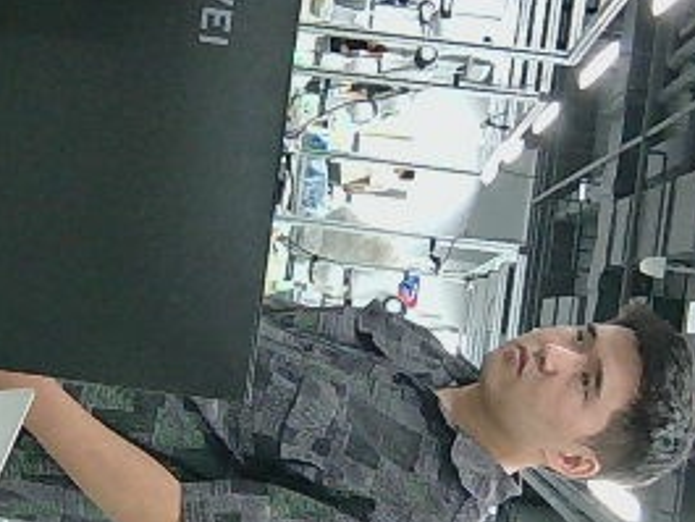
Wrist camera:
Operator: I need the actual distance from the surface at column 510, row 360 to the person at column 365, row 428, not the on-screen one.
Robot: 164 mm
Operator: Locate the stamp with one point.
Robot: not in frame
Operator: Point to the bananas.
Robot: not in the image
